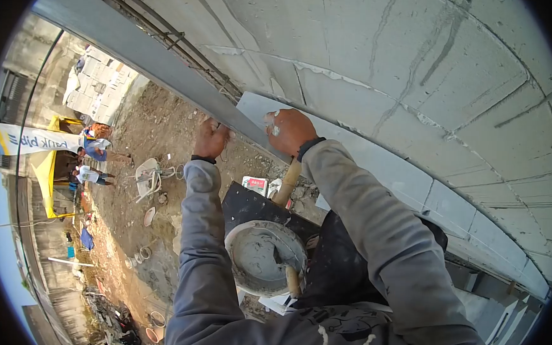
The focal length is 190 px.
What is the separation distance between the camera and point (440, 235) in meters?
0.38

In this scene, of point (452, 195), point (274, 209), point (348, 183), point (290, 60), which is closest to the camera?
point (348, 183)

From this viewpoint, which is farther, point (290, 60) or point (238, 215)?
point (238, 215)

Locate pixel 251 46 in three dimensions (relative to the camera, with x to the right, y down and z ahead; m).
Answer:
(-0.047, -0.238, 0.310)

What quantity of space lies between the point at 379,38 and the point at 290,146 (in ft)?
0.68

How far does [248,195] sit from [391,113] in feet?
2.13

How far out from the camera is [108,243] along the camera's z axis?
448.9 cm

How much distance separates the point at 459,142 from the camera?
0.700 feet

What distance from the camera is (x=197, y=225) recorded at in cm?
33.1

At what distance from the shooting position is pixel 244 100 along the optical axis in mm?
543

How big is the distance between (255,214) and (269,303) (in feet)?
5.82

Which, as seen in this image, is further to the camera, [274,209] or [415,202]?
[274,209]

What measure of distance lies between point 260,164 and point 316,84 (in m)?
2.63

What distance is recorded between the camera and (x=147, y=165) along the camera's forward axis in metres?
3.21

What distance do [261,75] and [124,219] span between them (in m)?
5.91

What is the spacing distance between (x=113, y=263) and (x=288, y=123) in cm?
806.2

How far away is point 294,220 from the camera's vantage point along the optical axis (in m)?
0.76

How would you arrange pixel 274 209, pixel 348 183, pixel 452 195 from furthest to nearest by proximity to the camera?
pixel 274 209 > pixel 452 195 > pixel 348 183

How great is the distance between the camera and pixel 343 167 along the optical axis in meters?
0.25

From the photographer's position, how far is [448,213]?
0.36 metres

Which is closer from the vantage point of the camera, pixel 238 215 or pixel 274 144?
pixel 274 144

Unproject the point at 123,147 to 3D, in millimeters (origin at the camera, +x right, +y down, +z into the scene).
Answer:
(-4444, -727, 4347)

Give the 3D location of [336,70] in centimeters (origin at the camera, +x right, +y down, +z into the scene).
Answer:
(9.7, -16.4, 27.0)
